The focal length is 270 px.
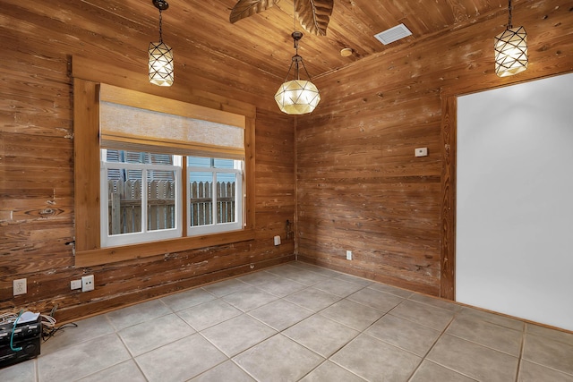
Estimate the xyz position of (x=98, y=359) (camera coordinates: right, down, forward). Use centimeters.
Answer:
(-133, 118, 190)

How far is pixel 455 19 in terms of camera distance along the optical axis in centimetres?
273

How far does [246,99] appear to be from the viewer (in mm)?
3803

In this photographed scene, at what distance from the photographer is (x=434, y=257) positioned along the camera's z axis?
2998mm

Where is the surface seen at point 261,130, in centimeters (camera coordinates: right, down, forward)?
(-37, -91, 402)

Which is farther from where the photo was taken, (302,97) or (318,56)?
(318,56)

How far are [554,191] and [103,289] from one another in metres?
4.22

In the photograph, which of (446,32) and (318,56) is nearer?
(446,32)

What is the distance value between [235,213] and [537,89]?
3.52 metres

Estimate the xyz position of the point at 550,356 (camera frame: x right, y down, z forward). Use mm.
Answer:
(1902, 1195, 1943)

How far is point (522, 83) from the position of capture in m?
2.47

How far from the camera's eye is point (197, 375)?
1738mm

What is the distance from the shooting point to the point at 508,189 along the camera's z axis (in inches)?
101

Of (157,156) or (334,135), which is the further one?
(334,135)

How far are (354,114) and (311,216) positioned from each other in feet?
5.38

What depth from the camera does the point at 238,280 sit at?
3.54 m

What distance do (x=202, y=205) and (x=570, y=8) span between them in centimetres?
407

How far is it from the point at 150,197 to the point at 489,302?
370 cm

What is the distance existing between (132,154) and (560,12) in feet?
13.8

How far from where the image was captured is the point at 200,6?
2543 millimetres

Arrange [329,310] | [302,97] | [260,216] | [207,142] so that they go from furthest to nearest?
[260,216] → [207,142] → [329,310] → [302,97]

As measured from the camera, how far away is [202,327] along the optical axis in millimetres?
2330

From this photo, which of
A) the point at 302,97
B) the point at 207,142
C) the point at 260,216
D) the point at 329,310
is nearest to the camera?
the point at 302,97
